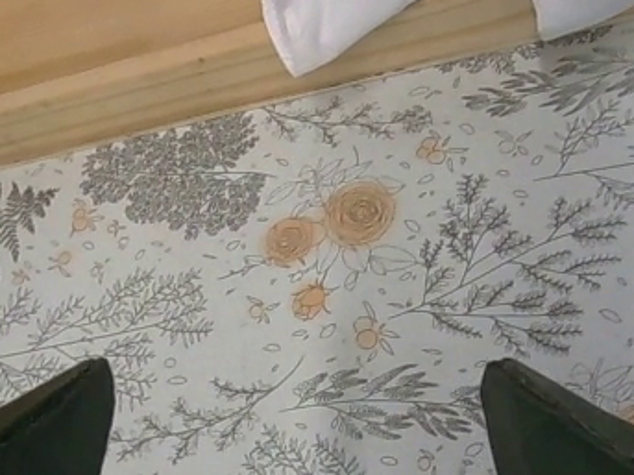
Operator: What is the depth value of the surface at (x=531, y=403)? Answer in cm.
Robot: 11.8 centimetres
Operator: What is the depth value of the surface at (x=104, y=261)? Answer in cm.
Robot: 43.1 centimetres
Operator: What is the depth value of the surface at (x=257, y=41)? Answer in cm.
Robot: 39.7 centimetres
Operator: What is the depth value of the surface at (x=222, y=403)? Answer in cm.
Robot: 37.0 centimetres
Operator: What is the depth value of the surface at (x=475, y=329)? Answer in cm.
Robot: 34.9 centimetres
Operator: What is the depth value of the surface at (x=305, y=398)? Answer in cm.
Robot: 35.8 centimetres
